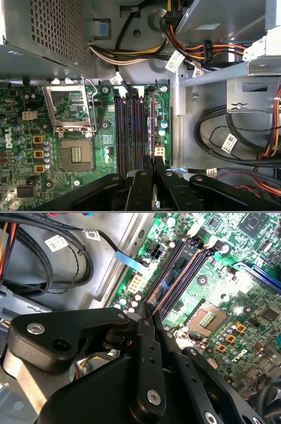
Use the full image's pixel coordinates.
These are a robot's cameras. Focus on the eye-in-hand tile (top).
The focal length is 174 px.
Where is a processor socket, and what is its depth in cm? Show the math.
Location: (72, 154)
Edge pixels: (60, 155), (92, 155)
Size in pixels = 92 − 60 = 32 px
Real size ≈ 4.0 cm
Depth = focal length × real size ÷ size in pixels = 174 × 4.0 ÷ 32 = 21.8 cm
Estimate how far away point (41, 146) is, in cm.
21.5
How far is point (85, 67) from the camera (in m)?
0.180
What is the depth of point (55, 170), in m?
0.220
